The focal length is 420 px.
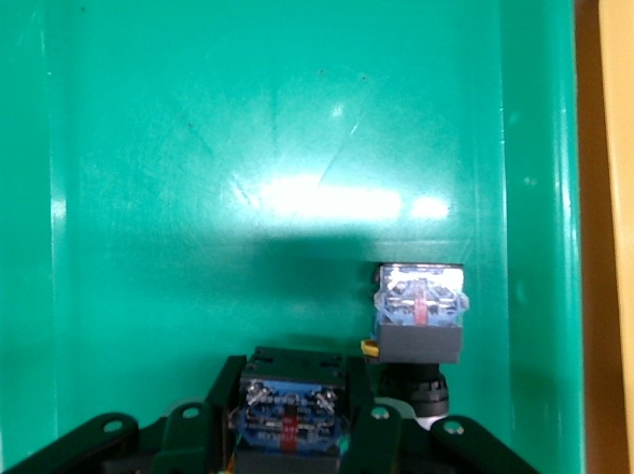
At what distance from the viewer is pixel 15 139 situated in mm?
182

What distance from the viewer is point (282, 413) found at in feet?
0.432

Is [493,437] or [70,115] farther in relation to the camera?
[70,115]

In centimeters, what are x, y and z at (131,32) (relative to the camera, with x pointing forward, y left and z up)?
(19.4, 8.7, 9.6)

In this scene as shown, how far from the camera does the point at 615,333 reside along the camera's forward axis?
16.8cm

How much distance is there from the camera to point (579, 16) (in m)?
0.179

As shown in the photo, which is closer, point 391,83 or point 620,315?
point 620,315

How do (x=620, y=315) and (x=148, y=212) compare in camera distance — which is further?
(x=148, y=212)

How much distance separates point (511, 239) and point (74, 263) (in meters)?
0.203

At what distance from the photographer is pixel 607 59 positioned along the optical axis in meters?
0.162

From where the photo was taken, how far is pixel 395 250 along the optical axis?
19.3 cm

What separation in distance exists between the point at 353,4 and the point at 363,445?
184mm

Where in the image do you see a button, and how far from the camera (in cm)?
(286,405), 13.2 cm

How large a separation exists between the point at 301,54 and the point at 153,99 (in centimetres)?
7.2

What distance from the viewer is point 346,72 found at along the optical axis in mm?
192

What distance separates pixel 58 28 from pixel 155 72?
0.050 m

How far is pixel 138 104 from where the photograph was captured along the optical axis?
0.638 feet

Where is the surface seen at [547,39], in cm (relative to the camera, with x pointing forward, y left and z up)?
(17.0, -9.7, 8.3)
